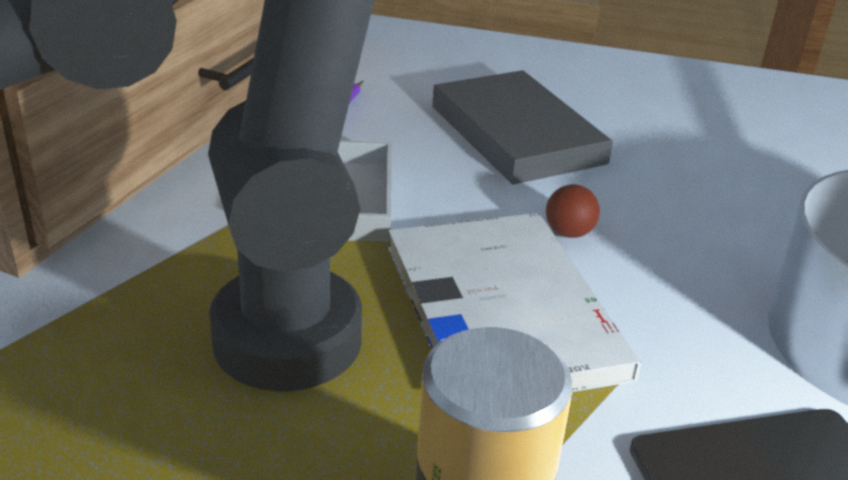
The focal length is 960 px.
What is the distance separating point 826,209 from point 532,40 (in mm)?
482

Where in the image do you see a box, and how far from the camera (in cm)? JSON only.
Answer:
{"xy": [521, 126], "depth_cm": 87.1}

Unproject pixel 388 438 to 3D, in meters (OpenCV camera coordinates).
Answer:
(-0.021, 0.120, 0.581)

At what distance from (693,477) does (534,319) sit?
0.498 feet

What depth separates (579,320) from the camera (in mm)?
657

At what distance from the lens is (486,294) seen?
676 millimetres

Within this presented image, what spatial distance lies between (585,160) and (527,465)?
0.442 metres

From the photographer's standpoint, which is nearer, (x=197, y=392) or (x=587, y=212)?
(x=197, y=392)

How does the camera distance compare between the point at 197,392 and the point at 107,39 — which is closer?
the point at 107,39

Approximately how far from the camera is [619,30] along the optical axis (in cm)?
303.5

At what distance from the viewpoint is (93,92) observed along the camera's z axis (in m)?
0.693

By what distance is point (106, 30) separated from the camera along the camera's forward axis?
518 mm

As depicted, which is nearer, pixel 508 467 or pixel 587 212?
pixel 508 467

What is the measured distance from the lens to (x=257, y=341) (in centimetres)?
59.5

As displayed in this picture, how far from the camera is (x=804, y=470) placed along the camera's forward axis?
1.858 ft

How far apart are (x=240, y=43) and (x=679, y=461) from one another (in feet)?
1.708

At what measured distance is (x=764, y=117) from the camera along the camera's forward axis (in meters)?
0.968

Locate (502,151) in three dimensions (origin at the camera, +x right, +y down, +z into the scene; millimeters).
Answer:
(68, -77, 836)
